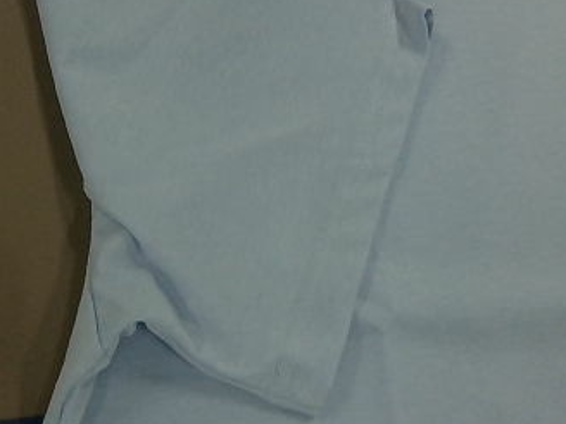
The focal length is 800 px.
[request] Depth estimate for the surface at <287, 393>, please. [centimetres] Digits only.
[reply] 29.3
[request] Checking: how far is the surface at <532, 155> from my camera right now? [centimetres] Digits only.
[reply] 35.5
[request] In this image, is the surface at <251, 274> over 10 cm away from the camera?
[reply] yes
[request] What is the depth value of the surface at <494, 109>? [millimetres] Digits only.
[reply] 356
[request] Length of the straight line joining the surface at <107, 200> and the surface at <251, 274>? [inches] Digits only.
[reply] 2.4
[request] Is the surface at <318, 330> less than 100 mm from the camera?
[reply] no
